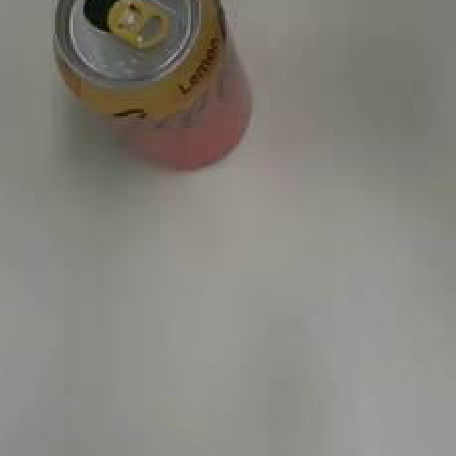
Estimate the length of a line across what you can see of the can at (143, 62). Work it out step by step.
Actual size: about 6.1 cm
Endpoints: (70, 88), (229, 34)
Size in pixels = sqrt((229 - 70)^2 + (88 - 34)^2) = 168 px
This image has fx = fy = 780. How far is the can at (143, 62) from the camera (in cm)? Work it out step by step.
Depth = focal length * actual size / size in pixels = 780 * 6.1 / 168 = 28.3 cm
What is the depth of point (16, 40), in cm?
41.2
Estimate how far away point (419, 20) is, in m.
0.39
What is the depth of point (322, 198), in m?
0.38
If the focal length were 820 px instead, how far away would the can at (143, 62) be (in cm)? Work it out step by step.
Depth = focal length * actual size / size in pixels = 820 * 6.1 / 168 = 29.8 cm
